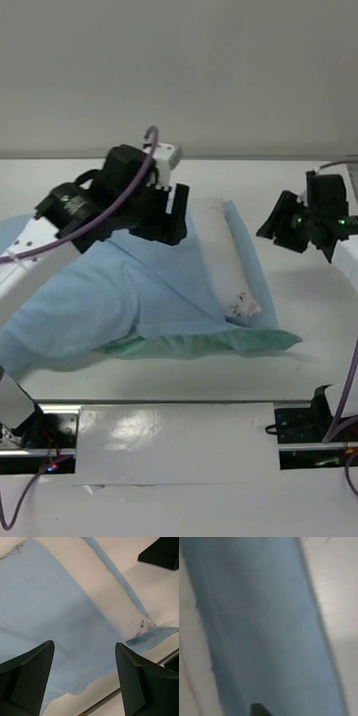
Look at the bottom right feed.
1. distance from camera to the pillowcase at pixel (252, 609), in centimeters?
29.8
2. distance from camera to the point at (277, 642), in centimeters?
29.3
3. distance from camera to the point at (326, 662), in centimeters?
28.0
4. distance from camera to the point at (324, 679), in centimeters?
28.2
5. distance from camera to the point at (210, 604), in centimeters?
31.3
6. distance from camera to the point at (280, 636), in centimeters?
29.2
